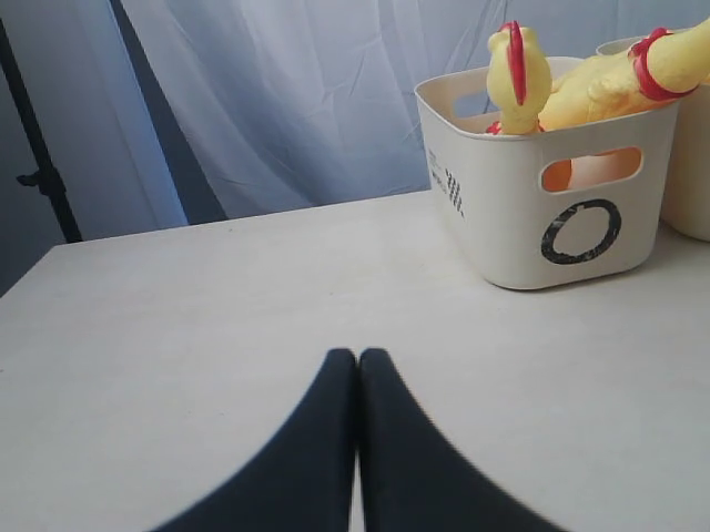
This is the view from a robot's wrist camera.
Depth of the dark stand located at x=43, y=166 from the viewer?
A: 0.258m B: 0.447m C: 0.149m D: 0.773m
D
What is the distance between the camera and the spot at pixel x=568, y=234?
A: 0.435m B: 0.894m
A
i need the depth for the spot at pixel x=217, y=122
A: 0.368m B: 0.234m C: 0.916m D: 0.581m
C
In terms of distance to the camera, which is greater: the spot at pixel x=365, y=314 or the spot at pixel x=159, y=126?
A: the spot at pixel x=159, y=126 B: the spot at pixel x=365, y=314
A
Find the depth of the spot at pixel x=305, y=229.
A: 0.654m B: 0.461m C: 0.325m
A
